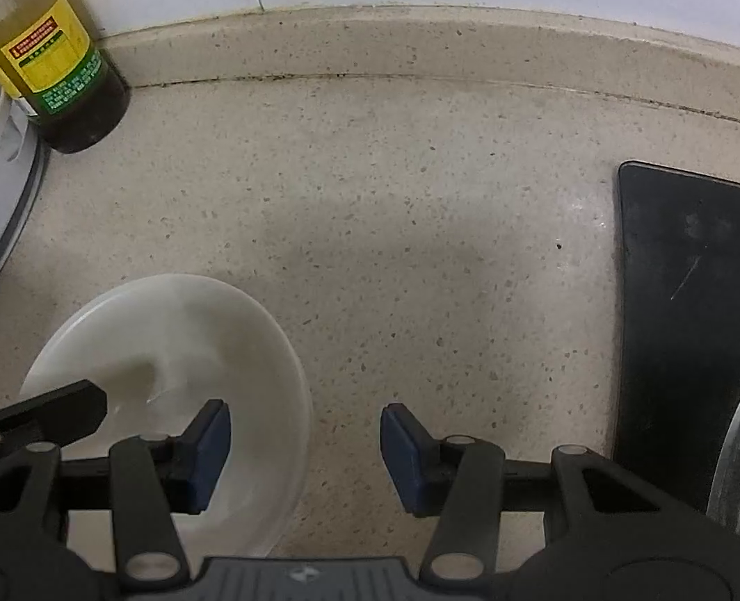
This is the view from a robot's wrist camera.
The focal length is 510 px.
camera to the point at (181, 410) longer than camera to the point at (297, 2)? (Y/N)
N
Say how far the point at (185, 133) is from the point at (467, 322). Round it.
approx. 0.21 meters
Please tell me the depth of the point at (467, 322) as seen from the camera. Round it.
approx. 0.21 meters
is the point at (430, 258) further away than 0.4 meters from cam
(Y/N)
N
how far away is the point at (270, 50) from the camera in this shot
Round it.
approx. 0.29 meters
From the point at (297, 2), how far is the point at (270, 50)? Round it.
approx. 0.04 meters
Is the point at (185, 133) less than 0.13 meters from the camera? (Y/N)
N
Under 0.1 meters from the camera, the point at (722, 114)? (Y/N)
N
